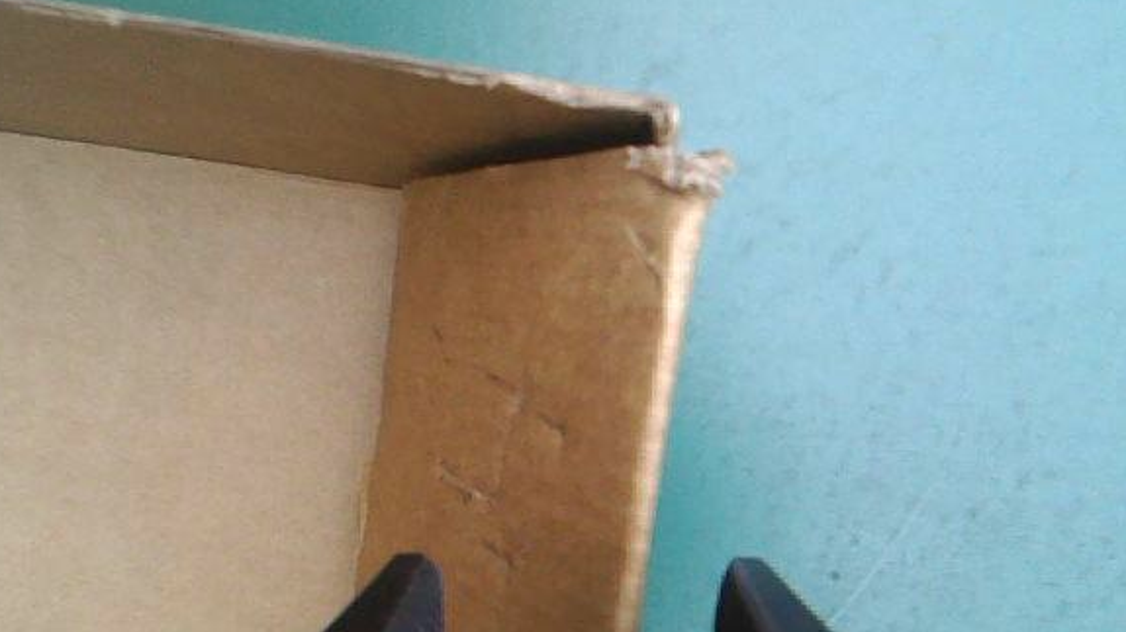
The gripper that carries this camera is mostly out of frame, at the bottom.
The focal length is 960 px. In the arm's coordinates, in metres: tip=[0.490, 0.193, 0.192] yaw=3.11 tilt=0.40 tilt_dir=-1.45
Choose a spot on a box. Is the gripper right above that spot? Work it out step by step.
Box: pixel (304, 310)
Spot straight below the gripper: (576, 625)
Offset right in the picture: about -0.069 m
Offset up in the picture: about 0.048 m
Picture right, in the arm's axes = (cos(yaw), sin(yaw)) = (cos(3.11), sin(3.11)) = (-1.000, 0.032)
Picture up, in the arm's axes = (-sin(yaw), cos(yaw)) = (-0.032, -1.000)
Move = offset right * picture right + offset up * picture up = -0.069 * (-1.000, 0.032) + 0.048 * (-0.032, -1.000) = (0.067, -0.050) m
Target = tip + move = (0.490, 0.193) + (0.067, -0.050) = (0.557, 0.143) m
Distance to move = sqrt(0.067^2 + (-0.050)^2) = 0.084 m
Lined up (within 0.02 m)? 0.084 >= 0.02, so no
